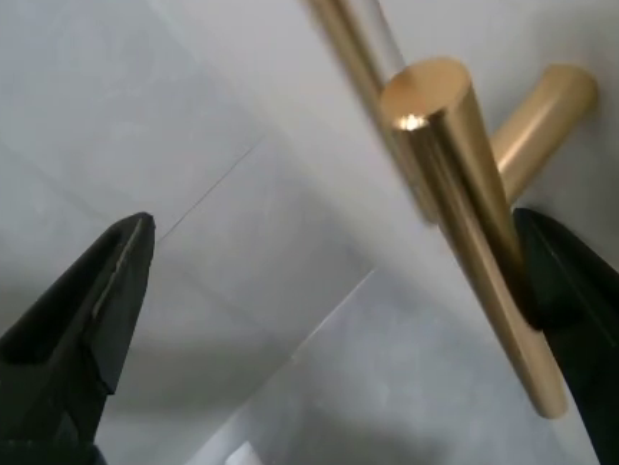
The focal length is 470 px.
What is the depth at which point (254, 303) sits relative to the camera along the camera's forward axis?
773 mm

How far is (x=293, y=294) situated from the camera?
2.646 ft

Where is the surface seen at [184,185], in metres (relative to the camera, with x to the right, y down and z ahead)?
(-0.163, -0.060, 0.605)

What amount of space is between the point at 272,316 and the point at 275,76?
50.8 cm

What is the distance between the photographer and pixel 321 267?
807 mm

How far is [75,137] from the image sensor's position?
20.17 inches

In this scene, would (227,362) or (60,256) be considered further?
(227,362)

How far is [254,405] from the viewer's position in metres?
0.889

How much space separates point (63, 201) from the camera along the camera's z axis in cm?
54.1

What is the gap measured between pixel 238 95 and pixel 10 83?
0.784ft

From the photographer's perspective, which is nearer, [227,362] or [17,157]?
[17,157]

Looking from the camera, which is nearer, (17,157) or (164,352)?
(17,157)

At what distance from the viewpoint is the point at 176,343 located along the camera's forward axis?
2.422 ft

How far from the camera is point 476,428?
2.201 feet

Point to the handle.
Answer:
(463, 226)

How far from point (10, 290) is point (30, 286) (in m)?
0.022

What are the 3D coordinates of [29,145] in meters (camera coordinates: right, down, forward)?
(-0.301, -0.093, 0.495)

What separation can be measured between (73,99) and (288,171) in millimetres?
290
